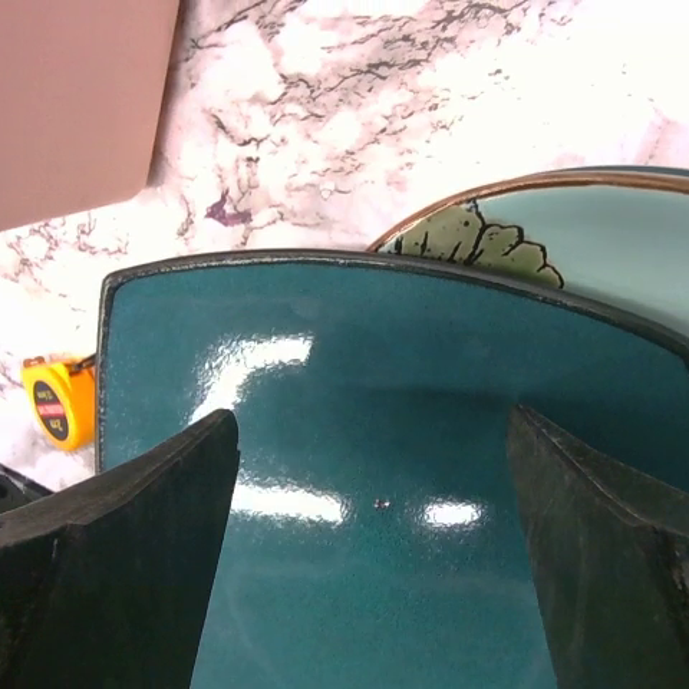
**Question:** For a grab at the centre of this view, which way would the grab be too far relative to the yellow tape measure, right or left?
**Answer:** Right.

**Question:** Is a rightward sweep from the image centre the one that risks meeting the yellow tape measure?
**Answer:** No.

